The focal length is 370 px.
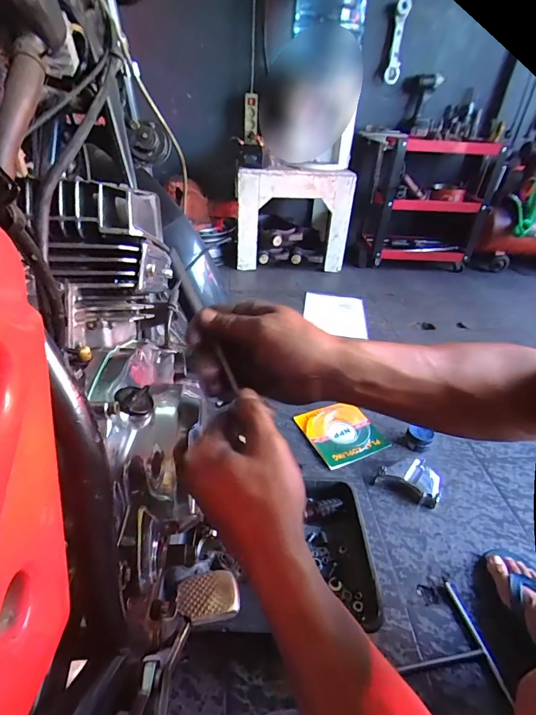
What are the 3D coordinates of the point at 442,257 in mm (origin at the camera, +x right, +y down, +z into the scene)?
(802, -459, 1722)

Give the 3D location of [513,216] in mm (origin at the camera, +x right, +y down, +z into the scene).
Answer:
(1105, -635, 1683)

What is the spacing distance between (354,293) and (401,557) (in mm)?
1023

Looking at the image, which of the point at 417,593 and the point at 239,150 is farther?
the point at 239,150

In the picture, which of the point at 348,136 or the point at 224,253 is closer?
the point at 224,253

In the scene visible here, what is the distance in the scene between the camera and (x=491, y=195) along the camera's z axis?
5.349 ft

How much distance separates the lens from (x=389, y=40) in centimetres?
156.9

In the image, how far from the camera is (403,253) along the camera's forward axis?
167.2cm

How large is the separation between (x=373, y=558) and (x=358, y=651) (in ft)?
1.63

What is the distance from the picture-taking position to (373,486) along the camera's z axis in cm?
79.8

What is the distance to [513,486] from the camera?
2.676 feet

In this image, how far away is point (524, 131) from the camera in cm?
161.0

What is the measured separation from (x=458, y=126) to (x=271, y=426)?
186.2 centimetres

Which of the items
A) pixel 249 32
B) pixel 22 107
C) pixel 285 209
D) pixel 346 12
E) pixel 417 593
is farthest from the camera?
pixel 285 209

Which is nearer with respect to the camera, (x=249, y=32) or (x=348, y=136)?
(x=249, y=32)

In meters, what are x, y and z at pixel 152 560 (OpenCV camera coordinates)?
(-0.096, 0.168, 0.311)

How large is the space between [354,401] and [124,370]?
0.21 m

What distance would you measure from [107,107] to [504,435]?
0.57 m

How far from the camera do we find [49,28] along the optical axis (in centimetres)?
27.2

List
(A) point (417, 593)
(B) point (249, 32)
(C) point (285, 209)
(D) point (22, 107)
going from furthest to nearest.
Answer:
(C) point (285, 209) > (B) point (249, 32) > (A) point (417, 593) > (D) point (22, 107)

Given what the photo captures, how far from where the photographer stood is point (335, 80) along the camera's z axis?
5.620 ft

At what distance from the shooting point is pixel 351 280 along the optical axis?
1.58 m

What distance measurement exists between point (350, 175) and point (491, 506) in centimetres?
123.5
